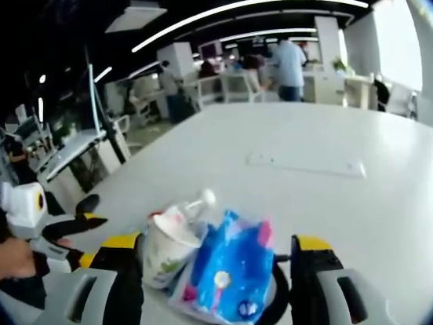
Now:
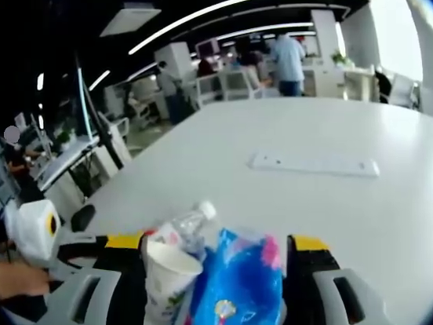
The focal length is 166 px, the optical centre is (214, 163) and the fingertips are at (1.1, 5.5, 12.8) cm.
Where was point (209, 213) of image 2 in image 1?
[209, 200]
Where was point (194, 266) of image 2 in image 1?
[196, 241]
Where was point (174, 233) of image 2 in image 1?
[179, 215]
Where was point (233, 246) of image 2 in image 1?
[234, 225]
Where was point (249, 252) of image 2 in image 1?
[247, 233]
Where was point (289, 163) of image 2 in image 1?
[284, 162]
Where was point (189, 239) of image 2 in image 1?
[191, 221]
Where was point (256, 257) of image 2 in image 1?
[253, 238]
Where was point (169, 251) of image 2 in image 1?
[174, 225]
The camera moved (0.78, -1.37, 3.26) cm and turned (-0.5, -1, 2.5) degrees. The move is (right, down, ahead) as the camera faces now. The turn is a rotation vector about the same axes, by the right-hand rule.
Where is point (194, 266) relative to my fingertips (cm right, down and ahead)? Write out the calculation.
Match in image 1: (196, 241)
Lens distortion: too large to triangulate
Depth by eye ~ 15.3 cm
Right of the camera ~ -2.1 cm
Down from the camera ~ 11.1 cm
From the fingertips = (right, down, depth) - fingertips = (-2.1, 11.1, 15.3) - (1.1, 5.5, 12.8) = (-3.2, 5.6, 2.5) cm
Is that point where the fingertips would close? no
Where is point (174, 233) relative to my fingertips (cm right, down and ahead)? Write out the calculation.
Match in image 1: (179, 215)
Lens distortion: too large to triangulate
Depth by eye ~ 19.3 cm
Right of the camera ~ -5.1 cm
Down from the camera ~ 8.9 cm
From the fingertips = (right, down, depth) - fingertips = (-5.1, 8.9, 19.3) - (1.1, 5.5, 12.8) = (-6.2, 3.4, 6.5) cm
Is that point where the fingertips would close? no
